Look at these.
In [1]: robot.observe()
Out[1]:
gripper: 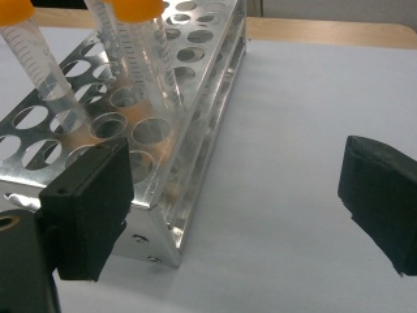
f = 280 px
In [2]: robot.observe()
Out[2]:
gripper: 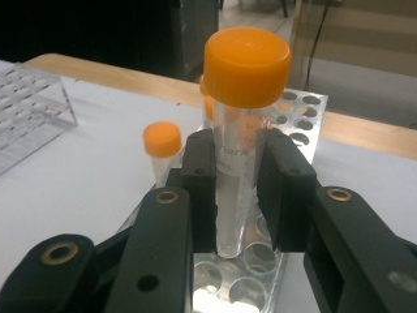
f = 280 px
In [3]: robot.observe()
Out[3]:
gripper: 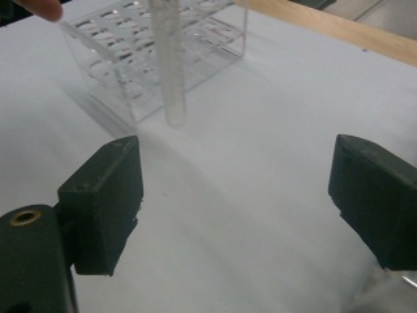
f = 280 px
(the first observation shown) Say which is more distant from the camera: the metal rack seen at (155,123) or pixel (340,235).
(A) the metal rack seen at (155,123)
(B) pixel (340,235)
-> B
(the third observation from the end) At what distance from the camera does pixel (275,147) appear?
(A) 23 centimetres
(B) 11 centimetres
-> A
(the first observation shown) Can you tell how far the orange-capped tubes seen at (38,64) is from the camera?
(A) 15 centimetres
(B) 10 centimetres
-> A
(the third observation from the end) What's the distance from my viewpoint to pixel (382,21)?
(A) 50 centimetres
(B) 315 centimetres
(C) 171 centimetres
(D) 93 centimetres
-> C
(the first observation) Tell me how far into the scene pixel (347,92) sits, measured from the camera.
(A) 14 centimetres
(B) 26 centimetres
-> B
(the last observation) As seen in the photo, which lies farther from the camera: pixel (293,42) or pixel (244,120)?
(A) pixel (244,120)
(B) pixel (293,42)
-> B
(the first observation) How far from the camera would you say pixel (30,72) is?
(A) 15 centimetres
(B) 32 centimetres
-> A
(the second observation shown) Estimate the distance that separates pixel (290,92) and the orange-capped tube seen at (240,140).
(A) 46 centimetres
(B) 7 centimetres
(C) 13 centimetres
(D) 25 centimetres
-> D
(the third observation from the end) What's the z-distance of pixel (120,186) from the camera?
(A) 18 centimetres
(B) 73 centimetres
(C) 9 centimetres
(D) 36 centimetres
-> C
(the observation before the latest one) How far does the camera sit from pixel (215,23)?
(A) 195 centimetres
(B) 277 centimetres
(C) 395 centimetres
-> A
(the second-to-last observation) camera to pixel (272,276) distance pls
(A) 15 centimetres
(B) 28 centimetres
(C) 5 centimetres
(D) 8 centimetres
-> A
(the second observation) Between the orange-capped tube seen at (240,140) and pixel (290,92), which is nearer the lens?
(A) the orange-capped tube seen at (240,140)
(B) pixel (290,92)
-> A
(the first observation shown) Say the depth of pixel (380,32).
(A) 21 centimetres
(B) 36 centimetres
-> B
